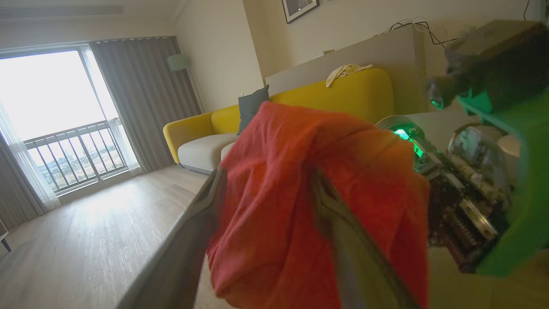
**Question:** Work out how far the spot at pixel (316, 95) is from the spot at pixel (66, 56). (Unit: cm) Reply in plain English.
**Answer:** It's about 332 centimetres.

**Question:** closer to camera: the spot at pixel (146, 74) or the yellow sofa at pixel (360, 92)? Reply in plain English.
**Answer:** The yellow sofa at pixel (360, 92) is in front.

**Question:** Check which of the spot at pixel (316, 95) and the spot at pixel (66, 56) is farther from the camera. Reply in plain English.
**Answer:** That would be the spot at pixel (66, 56).

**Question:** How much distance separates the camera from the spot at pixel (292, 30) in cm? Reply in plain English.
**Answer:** 220 centimetres or so.

